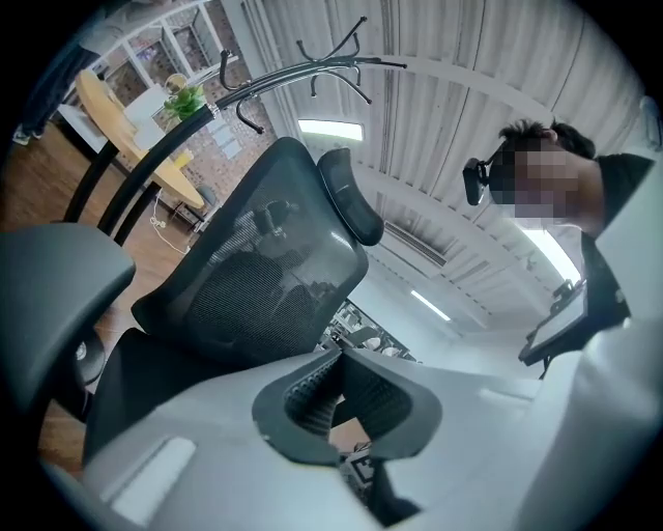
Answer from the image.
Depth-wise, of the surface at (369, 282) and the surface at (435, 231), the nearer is the surface at (435, 231).
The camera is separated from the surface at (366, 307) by 388 cm.
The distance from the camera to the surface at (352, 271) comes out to 52 cm.
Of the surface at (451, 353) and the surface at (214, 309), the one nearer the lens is the surface at (214, 309).
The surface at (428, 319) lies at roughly 345 cm from the camera.
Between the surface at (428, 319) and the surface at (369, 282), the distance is 178 cm.
